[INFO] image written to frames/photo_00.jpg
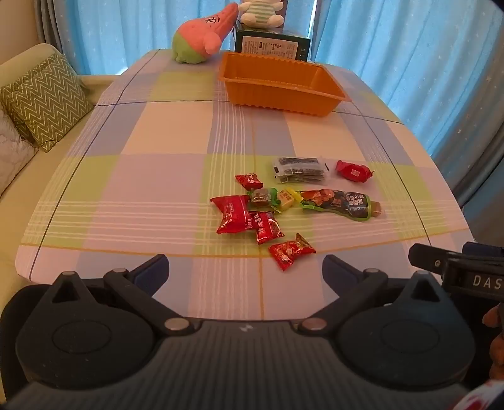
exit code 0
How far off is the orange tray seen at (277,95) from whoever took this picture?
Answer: The orange tray seen at (277,95) has a depth from the camera of 42.0 cm.
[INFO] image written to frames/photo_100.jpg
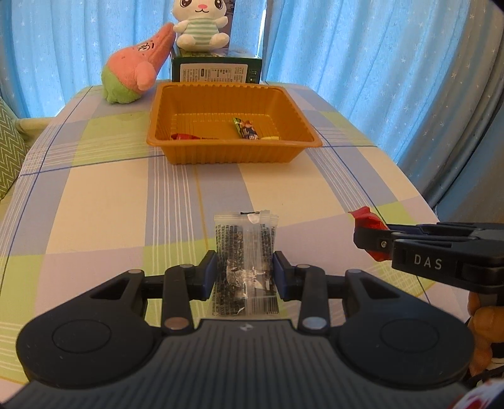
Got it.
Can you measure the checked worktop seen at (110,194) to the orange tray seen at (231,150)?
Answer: The straight-line distance between the checked worktop seen at (110,194) and the orange tray seen at (231,150) is 19.2 cm.
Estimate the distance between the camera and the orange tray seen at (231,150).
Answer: In this image, the depth of the orange tray seen at (231,150) is roughly 35.2 cm.
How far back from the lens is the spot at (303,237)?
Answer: The spot at (303,237) is at a depth of 30.5 cm.
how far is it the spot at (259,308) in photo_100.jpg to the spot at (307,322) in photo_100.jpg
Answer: In the real scene, the spot at (259,308) in photo_100.jpg and the spot at (307,322) in photo_100.jpg are separated by 8.0 cm, point to point.
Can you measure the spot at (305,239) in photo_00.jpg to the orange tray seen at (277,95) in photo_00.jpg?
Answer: A straight line from the spot at (305,239) in photo_00.jpg to the orange tray seen at (277,95) in photo_00.jpg would be 28.4 cm long.
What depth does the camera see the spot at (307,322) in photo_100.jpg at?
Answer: Seen from the camera, the spot at (307,322) in photo_100.jpg lies at a depth of 6.0 cm.
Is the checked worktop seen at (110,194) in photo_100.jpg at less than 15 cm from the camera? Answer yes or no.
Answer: No
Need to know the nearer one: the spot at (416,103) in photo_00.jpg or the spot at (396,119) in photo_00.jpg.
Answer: From the camera's viewpoint, the closer of the spot at (416,103) in photo_00.jpg and the spot at (396,119) in photo_00.jpg is the spot at (396,119) in photo_00.jpg.
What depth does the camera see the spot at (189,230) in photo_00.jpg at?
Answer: The distance between the lens and the spot at (189,230) in photo_00.jpg is 27.8 cm.
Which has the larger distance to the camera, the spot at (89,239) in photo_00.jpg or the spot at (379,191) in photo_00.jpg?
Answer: Between the spot at (89,239) in photo_00.jpg and the spot at (379,191) in photo_00.jpg, the object deeper in the scene is the spot at (379,191) in photo_00.jpg.
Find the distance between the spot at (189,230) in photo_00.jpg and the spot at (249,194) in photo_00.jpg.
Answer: In the real scene, the spot at (189,230) in photo_00.jpg and the spot at (249,194) in photo_00.jpg are separated by 9.1 cm, point to point.
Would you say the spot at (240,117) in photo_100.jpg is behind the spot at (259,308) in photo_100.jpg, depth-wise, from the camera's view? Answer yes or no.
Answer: Yes
